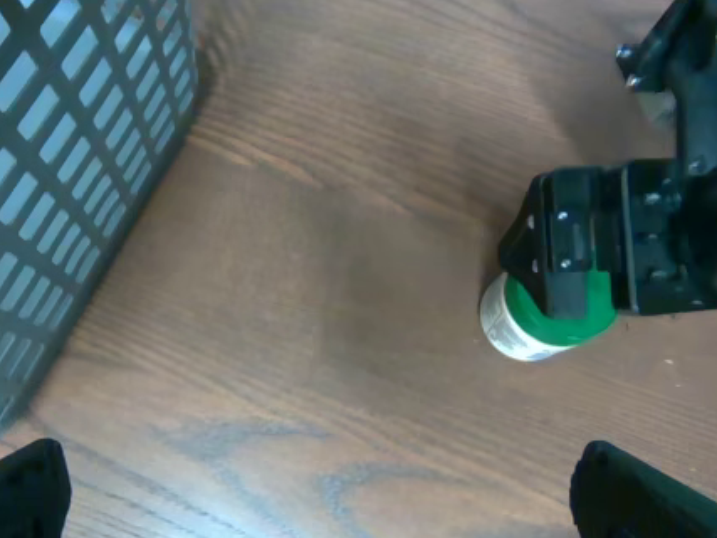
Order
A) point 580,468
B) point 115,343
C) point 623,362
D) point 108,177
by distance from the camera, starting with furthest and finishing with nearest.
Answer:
1. point 623,362
2. point 115,343
3. point 108,177
4. point 580,468

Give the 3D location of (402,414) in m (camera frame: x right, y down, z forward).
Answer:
(0.030, 0.104, 0.392)

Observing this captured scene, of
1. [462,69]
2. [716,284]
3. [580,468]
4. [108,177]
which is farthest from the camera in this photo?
[462,69]

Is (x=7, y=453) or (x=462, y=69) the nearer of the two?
(x=7, y=453)

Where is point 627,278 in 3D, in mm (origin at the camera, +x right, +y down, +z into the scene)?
(112, 4, 238)

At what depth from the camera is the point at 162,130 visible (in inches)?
14.87

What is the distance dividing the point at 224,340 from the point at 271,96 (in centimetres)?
21.2

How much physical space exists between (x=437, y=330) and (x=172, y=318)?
198 mm

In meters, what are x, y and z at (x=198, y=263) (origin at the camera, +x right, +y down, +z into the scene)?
(-0.124, -0.004, 0.413)

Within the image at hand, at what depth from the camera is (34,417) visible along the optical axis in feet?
1.200

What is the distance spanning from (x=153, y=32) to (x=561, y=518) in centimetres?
40.7

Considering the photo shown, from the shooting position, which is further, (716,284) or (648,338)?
(648,338)

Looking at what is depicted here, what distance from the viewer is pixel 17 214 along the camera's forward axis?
252 mm

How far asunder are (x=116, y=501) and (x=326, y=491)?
14.4 cm

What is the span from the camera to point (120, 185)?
1.136ft

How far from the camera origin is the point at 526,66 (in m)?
0.495

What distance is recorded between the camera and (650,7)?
1.732ft

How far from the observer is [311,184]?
0.442 meters

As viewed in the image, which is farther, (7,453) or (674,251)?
(7,453)

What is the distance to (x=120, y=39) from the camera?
27.7cm

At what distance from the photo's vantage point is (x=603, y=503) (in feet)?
0.289

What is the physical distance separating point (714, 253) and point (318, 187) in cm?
28.5

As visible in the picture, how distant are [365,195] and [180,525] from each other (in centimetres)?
27.7
